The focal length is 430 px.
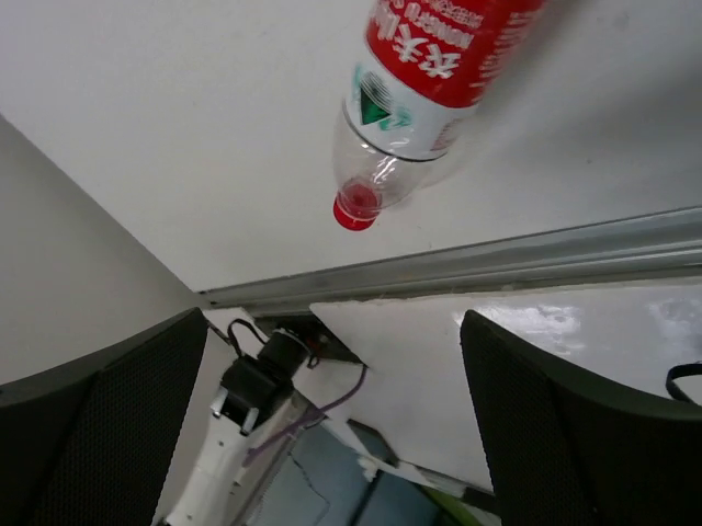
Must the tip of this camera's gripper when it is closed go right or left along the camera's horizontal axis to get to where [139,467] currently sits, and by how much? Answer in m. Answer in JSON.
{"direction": "left", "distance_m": 0.046}

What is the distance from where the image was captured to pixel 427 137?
199 millimetres

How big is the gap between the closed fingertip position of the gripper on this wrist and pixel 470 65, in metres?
0.109

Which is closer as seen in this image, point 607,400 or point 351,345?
point 607,400

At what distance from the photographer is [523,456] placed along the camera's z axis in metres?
0.095

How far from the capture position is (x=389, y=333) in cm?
48.7

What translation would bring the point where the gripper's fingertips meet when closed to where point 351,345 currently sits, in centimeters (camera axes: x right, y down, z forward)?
(0.7, 8.4, 42.2)

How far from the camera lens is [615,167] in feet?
0.719

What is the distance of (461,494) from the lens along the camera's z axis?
32.22 inches

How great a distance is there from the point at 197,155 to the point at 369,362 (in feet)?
1.108

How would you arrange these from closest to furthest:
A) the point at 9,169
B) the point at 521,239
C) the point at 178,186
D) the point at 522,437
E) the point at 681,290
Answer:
the point at 522,437, the point at 681,290, the point at 521,239, the point at 178,186, the point at 9,169

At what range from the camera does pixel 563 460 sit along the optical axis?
0.077 meters

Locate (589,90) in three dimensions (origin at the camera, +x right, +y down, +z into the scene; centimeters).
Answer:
(11.2, -8.4, 19.9)

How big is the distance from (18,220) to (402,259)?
26.94 inches

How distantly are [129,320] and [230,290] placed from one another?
0.819 feet

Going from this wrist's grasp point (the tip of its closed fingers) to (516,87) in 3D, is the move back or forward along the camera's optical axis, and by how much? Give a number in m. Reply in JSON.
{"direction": "forward", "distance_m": 0.066}

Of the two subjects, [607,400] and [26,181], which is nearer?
[607,400]

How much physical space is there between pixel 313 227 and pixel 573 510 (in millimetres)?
358

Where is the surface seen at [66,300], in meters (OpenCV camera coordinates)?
(-0.494, 0.054, 0.737)

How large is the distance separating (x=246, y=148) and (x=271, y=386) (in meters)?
0.317

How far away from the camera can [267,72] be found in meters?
0.297

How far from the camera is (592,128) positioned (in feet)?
0.692

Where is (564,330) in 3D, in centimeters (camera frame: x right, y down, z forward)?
(16.2, 4.6, 32.5)

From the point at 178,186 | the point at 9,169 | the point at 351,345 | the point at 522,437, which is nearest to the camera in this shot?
the point at 522,437

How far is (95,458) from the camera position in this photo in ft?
0.286

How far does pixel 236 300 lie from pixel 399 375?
31.1 centimetres

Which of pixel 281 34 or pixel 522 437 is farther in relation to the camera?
pixel 281 34
